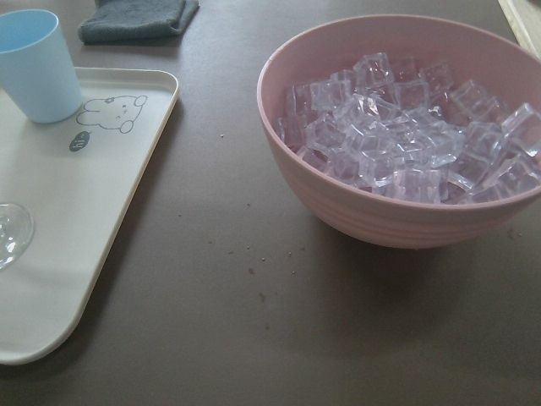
Q1. What depth does the camera see the spot at pixel (423, 54) at? [mm]
A1. 344

Q2. Is it the spot at pixel (105, 362) or the spot at pixel (269, 40) that's closer to the camera?
A2. spot at pixel (105, 362)

Q3. what is distance of the spot at pixel (532, 383) to the camera
[mm]
A3. 242

